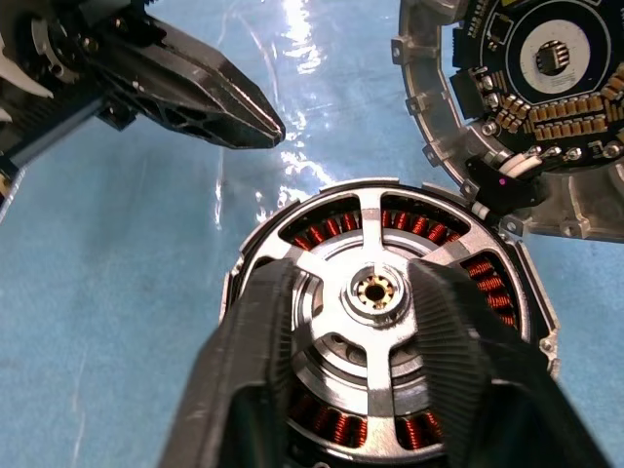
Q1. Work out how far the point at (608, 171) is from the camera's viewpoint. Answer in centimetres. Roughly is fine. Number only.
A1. 9

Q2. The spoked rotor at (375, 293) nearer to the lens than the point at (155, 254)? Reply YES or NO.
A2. YES

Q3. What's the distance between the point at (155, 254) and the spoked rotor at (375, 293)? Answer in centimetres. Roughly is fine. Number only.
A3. 11

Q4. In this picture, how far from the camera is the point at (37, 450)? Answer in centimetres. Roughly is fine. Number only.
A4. 13

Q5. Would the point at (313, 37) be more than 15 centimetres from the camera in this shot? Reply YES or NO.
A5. YES

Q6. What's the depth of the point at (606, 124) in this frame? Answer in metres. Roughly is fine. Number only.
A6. 0.09

